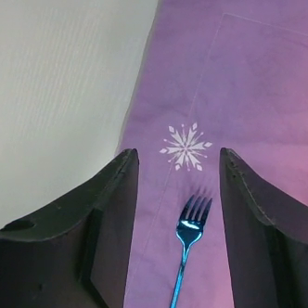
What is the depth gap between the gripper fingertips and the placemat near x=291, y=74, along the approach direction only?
0.131 metres.

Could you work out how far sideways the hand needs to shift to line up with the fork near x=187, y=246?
0.010 metres to the right.

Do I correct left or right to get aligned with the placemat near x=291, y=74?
Right.

